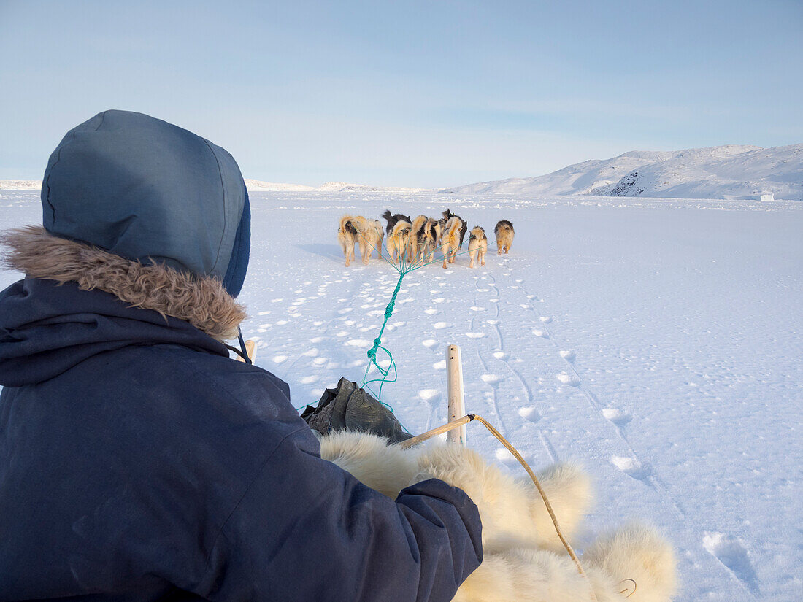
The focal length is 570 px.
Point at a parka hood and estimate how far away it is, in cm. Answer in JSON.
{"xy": [150, 195], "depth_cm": 83.2}
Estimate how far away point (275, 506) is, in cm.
75.2
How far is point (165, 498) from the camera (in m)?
0.752
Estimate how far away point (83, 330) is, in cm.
78.5
